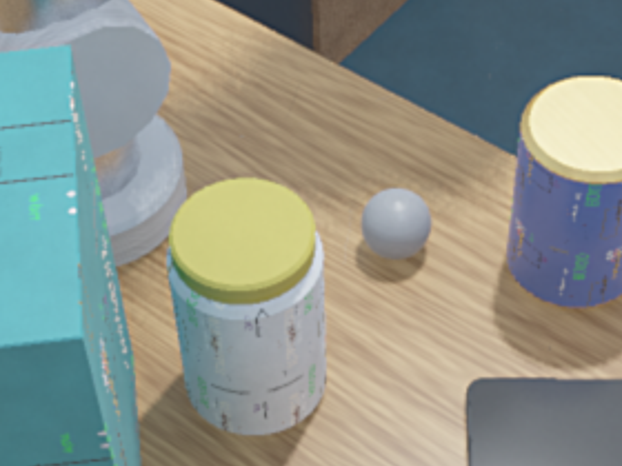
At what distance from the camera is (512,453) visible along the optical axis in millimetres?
792

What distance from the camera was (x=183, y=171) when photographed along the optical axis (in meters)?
0.903

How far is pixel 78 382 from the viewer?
591 millimetres

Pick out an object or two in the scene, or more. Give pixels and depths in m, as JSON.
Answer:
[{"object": "jar", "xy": [249, 305], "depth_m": 0.730}]

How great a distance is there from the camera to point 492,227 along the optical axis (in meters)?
0.901

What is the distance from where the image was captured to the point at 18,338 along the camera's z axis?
571 mm
